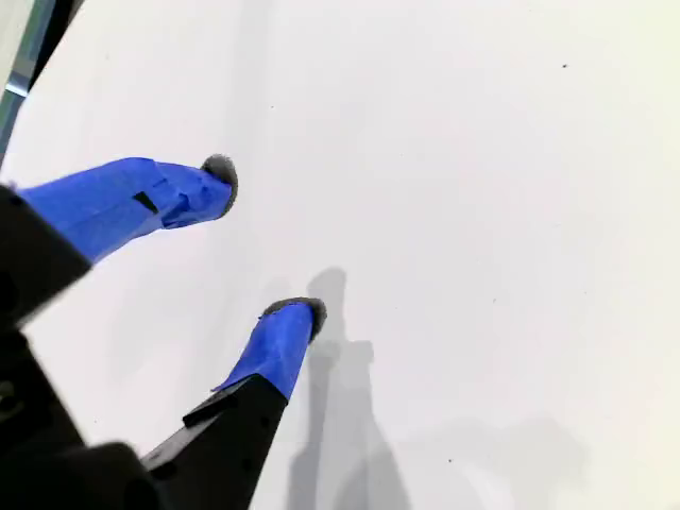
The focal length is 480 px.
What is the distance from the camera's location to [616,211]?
0.11m

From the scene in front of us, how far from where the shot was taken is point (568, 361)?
11.2 centimetres

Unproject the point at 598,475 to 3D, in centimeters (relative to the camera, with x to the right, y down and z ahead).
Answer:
(5.5, 4.8, 10.5)

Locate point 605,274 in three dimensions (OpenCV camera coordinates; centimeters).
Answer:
(6.0, 0.5, 11.1)

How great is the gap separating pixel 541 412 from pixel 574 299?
2.8 cm

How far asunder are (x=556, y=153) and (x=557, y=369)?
0.177 feet

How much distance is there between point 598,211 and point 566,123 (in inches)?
0.99

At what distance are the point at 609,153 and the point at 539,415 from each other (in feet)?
0.21

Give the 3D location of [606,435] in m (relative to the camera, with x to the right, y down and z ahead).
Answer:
(0.057, 0.039, 0.105)

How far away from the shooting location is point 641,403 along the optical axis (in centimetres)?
10.2

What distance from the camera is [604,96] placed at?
11.9 centimetres

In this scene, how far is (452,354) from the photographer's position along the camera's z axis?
0.13 meters

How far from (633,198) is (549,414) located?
5.4 cm

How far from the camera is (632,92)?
0.377ft

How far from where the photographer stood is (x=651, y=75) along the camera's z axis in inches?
4.44

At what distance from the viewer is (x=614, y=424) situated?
105 millimetres

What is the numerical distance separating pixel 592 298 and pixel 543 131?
45 millimetres

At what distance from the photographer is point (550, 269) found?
4.68 inches
